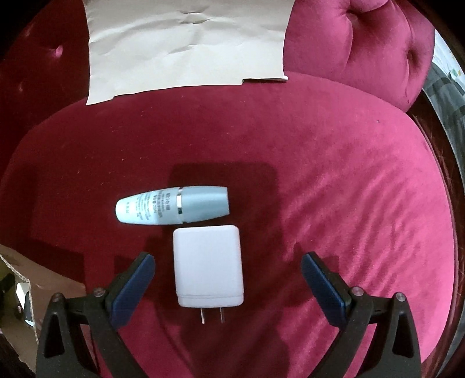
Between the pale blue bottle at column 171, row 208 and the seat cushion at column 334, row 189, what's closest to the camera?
the pale blue bottle
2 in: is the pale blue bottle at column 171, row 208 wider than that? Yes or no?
no
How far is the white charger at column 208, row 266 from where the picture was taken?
approximately 4.0 in
